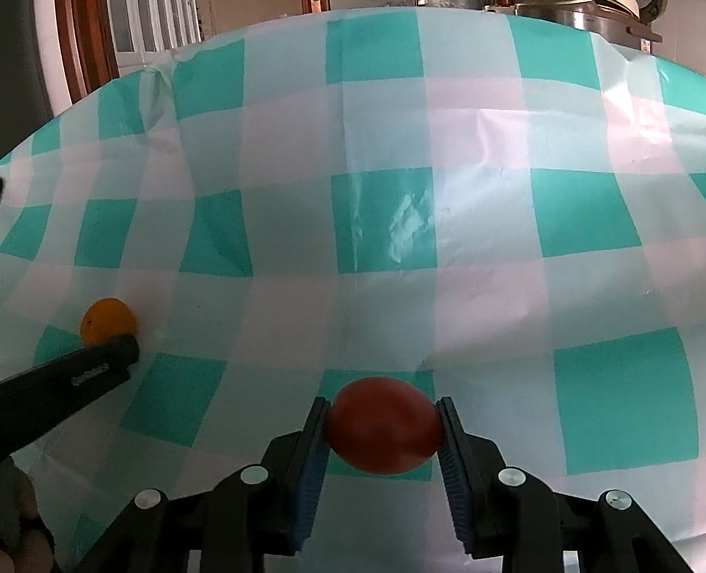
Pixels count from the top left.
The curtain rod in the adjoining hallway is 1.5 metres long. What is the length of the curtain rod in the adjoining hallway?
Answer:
The curtain rod in the adjoining hallway is 1.5 metres long.
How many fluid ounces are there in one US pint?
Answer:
16 US fluid ounces.
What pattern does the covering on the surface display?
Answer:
The covering displays a checked pattern of teal, pale blue and pale pink.
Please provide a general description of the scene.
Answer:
A black two-fingered gripper is positioned around a smooth, reddish, oval object above a covered surface. A small orange round object lies to the left, near another dark tool that extends in from the edge. Some metal cookware and a wooden frame are partly visible in the background.
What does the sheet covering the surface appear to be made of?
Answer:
It appears to be made of a thin, slightly glossy plastic or vinyl.
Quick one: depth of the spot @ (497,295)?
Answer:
16.8 centimeters
